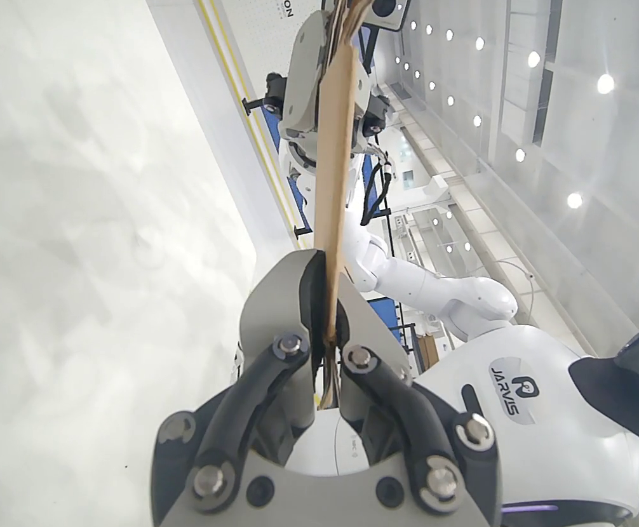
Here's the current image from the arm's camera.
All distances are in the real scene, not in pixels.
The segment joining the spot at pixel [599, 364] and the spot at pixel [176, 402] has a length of 24.7 in.
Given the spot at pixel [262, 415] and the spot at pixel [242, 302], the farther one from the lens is the spot at pixel [242, 302].
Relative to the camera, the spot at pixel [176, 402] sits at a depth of 15.8 in.
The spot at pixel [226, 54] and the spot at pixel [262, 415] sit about 130.0 in from each other.
